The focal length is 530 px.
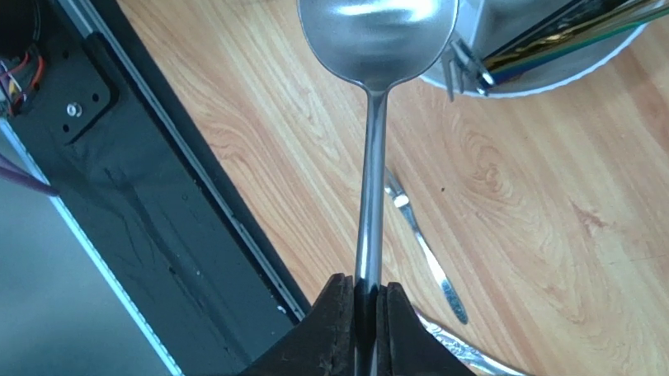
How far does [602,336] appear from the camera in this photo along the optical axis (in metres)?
0.33

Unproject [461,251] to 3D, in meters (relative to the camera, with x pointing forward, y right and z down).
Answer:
(0.357, 0.087, 0.044)

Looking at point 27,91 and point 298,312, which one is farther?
point 27,91

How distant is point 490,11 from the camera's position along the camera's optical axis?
24.5cm

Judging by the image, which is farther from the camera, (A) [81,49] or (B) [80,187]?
(B) [80,187]

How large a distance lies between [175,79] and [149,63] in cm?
2.5

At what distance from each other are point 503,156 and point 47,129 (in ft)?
1.19

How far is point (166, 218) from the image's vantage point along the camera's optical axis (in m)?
0.43

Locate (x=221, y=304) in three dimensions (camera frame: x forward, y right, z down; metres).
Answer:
(0.429, -0.090, 0.094)

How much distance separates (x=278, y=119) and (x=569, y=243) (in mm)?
216

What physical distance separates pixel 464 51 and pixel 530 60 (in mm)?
39

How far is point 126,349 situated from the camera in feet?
1.55

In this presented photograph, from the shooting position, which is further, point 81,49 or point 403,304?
point 81,49

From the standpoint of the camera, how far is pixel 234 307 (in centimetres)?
42.7

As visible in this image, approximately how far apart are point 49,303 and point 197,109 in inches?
9.56

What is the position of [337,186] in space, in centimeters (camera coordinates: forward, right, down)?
(38.0, 0.3, 0.0)

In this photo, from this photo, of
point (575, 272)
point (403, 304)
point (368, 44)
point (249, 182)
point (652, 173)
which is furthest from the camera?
point (249, 182)

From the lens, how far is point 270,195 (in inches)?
15.79

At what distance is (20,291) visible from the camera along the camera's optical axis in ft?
1.65

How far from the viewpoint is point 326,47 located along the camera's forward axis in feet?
0.50

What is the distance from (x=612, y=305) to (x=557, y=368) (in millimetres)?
58

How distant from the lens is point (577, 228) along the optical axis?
0.33 m

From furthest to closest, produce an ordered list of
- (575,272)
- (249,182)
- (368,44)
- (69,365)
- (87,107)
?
(69,365) > (87,107) > (249,182) > (575,272) > (368,44)
